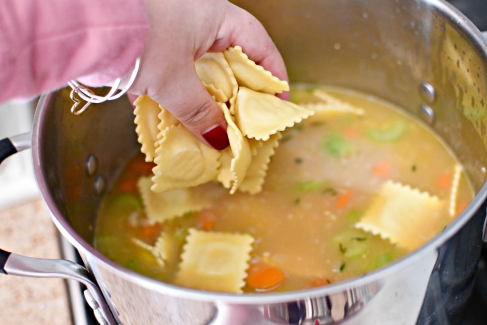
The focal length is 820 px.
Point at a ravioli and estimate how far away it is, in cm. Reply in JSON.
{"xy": [403, 215], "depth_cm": 53.2}
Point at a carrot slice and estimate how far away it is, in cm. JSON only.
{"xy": [264, 276], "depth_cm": 50.5}
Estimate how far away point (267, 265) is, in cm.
51.1
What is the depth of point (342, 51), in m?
0.591
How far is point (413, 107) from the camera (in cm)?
59.6
